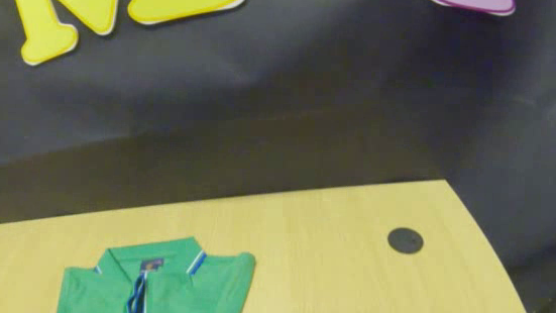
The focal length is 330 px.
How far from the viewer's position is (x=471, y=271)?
14.48 inches

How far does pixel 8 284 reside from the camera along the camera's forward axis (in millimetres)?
371

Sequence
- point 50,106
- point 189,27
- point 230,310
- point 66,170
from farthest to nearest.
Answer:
1. point 66,170
2. point 50,106
3. point 189,27
4. point 230,310

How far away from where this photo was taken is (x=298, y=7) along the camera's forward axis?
1.178ft

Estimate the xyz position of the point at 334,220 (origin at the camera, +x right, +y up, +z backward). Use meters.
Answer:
(0.089, -0.109, -0.489)

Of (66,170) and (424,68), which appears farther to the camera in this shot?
(66,170)

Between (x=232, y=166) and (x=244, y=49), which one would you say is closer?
(x=244, y=49)

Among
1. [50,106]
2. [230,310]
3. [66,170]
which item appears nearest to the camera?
[230,310]

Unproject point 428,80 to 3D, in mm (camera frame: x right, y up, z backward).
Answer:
(214, 134, -416)

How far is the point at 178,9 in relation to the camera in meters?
0.358

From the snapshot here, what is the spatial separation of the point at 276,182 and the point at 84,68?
0.363m

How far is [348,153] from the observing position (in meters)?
0.501

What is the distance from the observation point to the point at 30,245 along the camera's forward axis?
46.7 cm

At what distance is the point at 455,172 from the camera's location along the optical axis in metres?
0.523

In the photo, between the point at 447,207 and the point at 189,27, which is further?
the point at 447,207

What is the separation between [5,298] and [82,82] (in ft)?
1.380

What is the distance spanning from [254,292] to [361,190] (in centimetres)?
29.0

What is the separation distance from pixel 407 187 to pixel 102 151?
20.66 inches

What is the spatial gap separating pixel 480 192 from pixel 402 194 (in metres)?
0.161

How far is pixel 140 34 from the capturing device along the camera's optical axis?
0.374 meters

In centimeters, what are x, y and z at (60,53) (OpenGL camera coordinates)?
(-29.7, 19.6, -37.5)

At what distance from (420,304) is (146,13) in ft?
1.732

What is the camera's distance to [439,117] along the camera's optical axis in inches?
17.91
